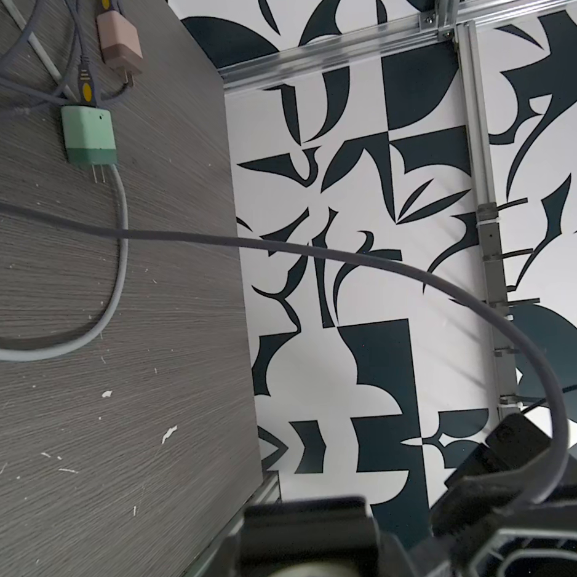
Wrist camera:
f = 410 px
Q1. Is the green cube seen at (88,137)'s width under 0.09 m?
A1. Yes.

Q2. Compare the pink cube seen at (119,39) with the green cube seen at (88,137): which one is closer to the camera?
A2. The green cube is closer to the camera.

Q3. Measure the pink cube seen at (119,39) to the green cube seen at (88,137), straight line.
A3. About 0.136 m, straight-line.

